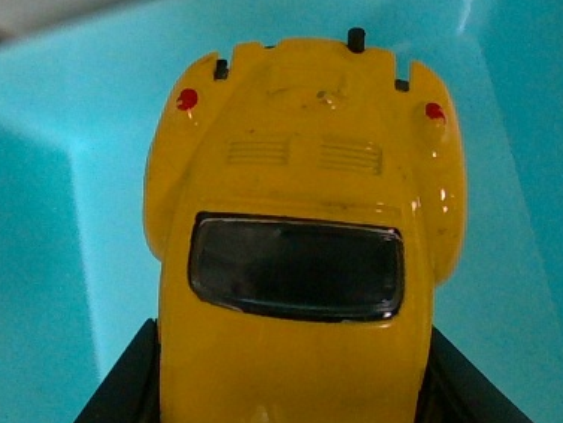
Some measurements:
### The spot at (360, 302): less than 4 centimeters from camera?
No.

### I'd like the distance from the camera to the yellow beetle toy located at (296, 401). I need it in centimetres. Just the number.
7.5

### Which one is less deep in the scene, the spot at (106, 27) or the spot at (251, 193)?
spot at (251, 193)

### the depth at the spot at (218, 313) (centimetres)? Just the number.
7.5

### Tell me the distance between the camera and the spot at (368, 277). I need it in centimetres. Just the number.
7.4

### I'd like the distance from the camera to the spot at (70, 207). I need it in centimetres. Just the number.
31.2

